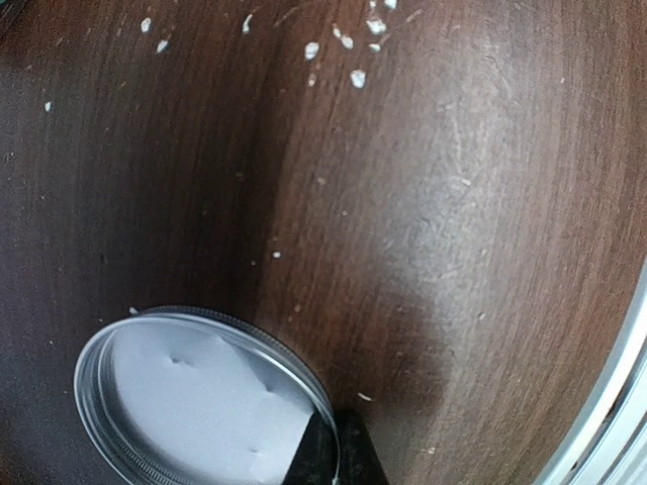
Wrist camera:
Can you tell if the point at <533, 157> is more than 5.4 in away from the camera?
Answer:
no
What distance separates the point at <398, 454> from the camera, in inches? Roughly is fine. Use a full sentence.
Answer:
Relative to the camera, the point at <398, 454> sits at a depth of 4 in.
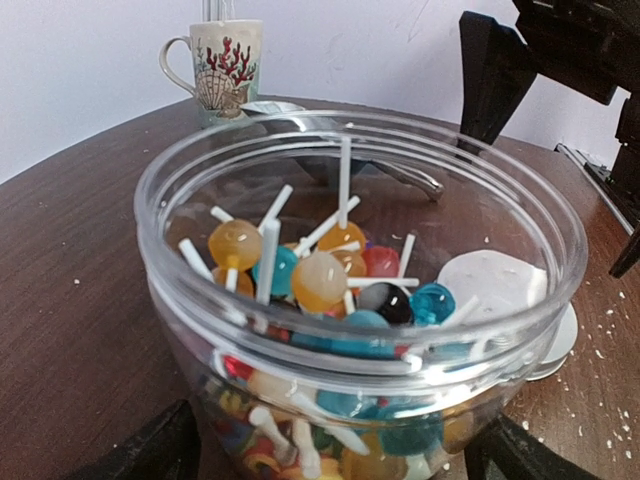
Can you tell if the point at <147, 307> is more than 10 in away from the camera?
Answer:
no
What distance separates the point at <601, 181> from the camera, in inches? Roughly is fine. Use a full sentence.
Answer:
Relative to the camera, the point at <601, 181> sits at a depth of 14 in.
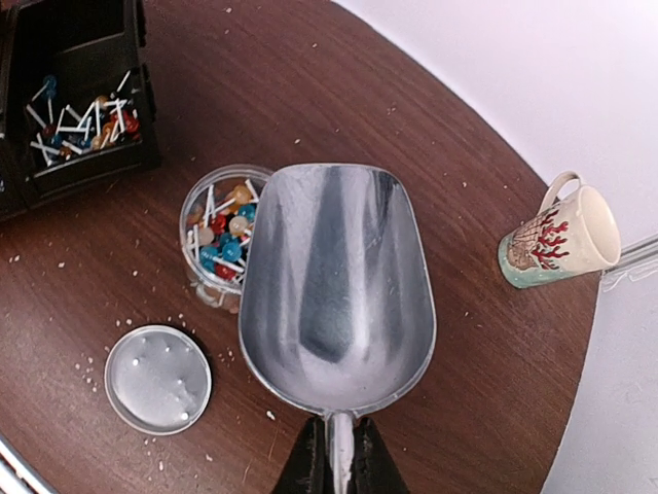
Can you tell if the point at <573, 247> is more than 4.8 in away from the camera?
Answer:
yes
What distance separates the point at <575, 234> from the camera, in inches? Roughly is fine. Use a full sentence.
Answer:
Relative to the camera, the point at <575, 234> sits at a depth of 12 in.
